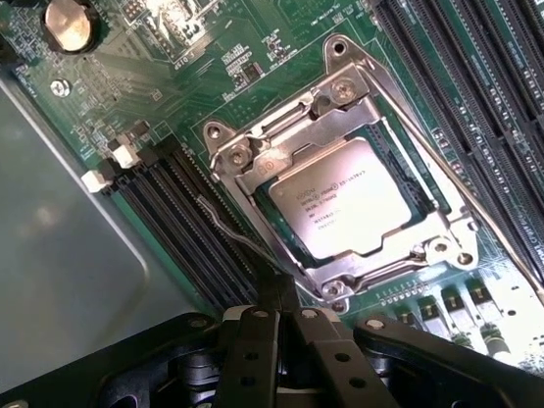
Would pulling the lowered cpu cover @ (358,106) to the left bring it closer to the centre of the photo?

yes

Splitting the photo down the middle, which half would be wrong to throw away if the part of the lowered cpu cover @ (358,106) is needed, left or right?

right

To increase the gap between the chip @ (346,197) and the thin locking lever by moving only the chip @ (346,197), do I sweep it right or left in the image?

right

With x increasing rightward in the image, would sorting the list [the thin locking lever, the chip @ (346,197)] by descending x leave it unchanged?

no

